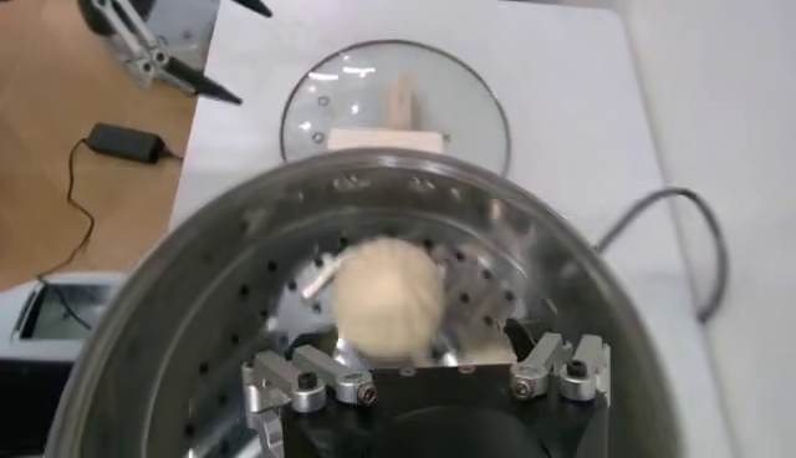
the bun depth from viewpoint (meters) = 0.24
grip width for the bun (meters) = 0.07
